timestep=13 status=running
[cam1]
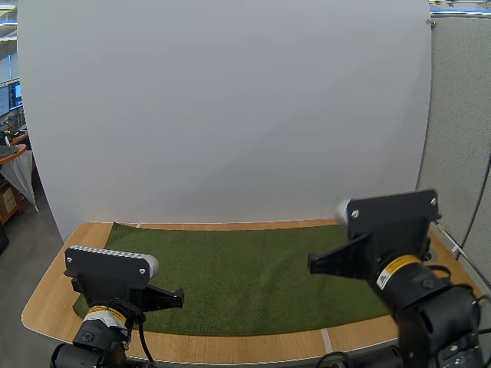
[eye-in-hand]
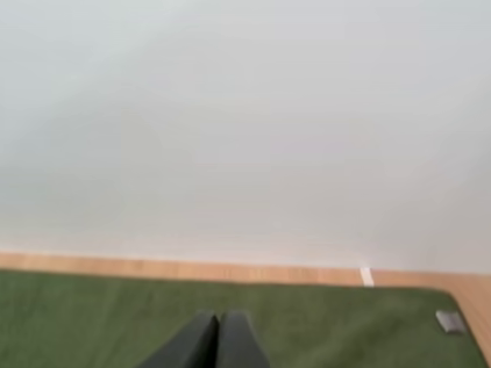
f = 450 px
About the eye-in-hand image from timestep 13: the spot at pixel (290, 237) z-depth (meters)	0.53
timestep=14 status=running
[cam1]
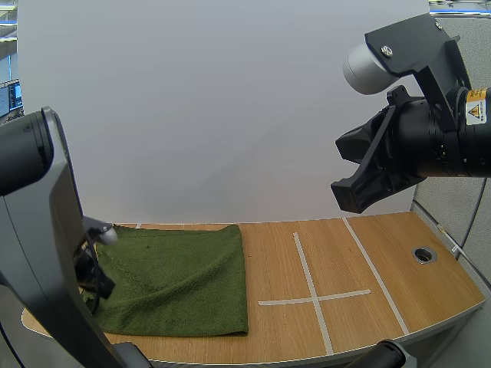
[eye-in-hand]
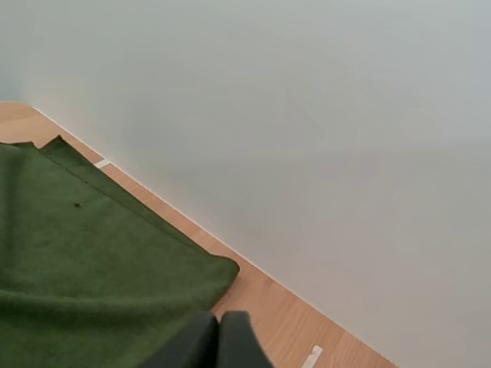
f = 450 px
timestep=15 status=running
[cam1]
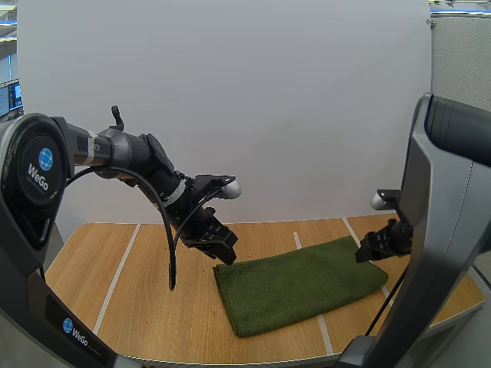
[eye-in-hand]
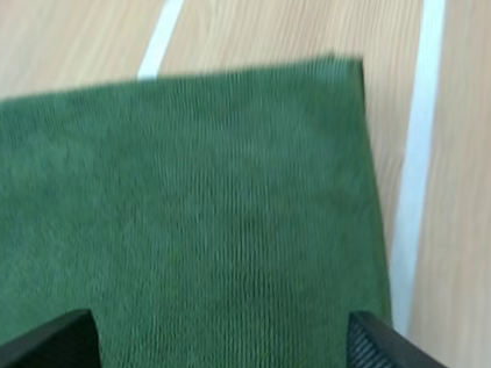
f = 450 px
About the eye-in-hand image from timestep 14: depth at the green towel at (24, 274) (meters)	0.54
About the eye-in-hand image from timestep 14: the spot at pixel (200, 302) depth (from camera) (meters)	0.59
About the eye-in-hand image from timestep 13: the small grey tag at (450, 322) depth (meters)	0.45
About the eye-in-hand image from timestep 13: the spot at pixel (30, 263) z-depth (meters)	0.53
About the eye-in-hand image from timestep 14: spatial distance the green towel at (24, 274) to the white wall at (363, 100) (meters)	0.44
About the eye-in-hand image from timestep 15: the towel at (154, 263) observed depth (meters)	0.22
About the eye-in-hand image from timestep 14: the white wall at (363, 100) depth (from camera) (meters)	0.50
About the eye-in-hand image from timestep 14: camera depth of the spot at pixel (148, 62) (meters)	0.64
